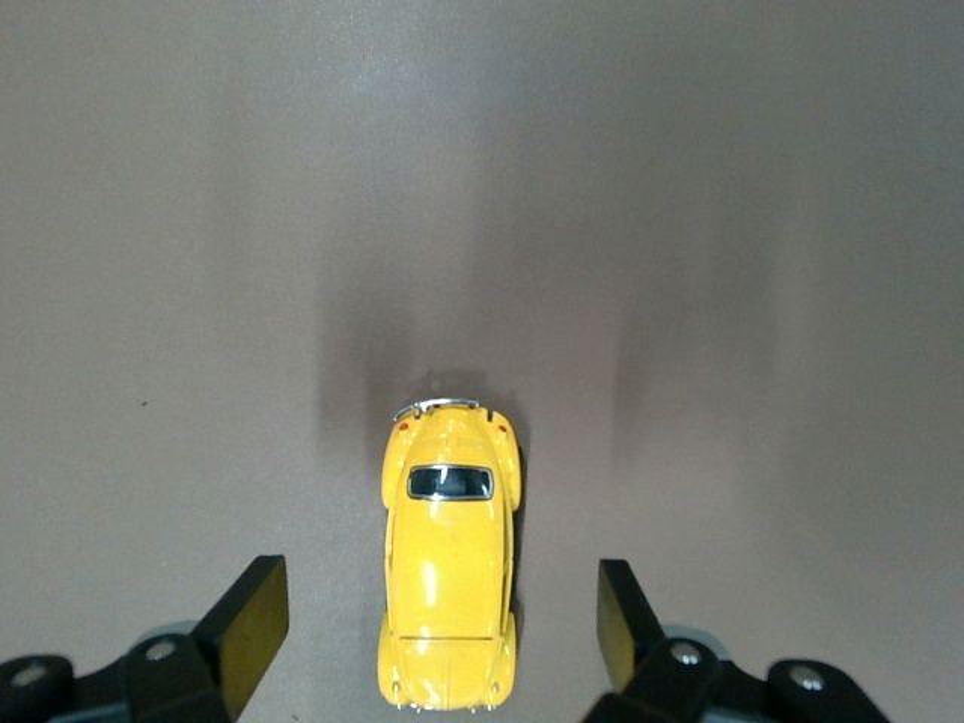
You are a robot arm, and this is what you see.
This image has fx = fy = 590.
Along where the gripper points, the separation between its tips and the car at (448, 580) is 2.0 centimeters.
